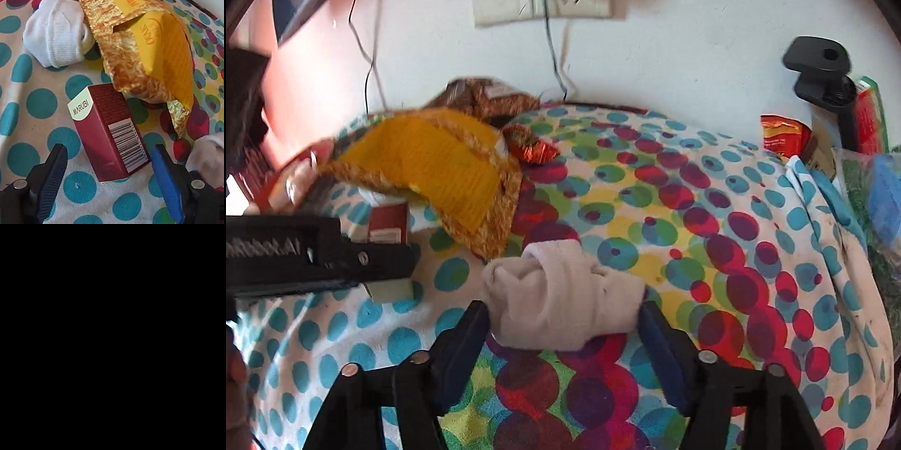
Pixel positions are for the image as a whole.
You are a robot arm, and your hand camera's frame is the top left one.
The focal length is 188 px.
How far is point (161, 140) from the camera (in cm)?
15.5
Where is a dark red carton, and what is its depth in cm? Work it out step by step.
Location: (109, 130)
Edge pixels: (89, 86), (127, 178)
Apparent size = √((127 − 89)² + (178 − 86)²) = 100 px
Actual size ≈ 6.2 cm
Distance = focal length × actual size / apparent size = 188 × 6.2 / 100 = 11.7 cm
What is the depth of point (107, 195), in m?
0.126
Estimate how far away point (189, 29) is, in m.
0.229
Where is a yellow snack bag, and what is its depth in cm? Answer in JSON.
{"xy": [148, 48], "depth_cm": 7.9}
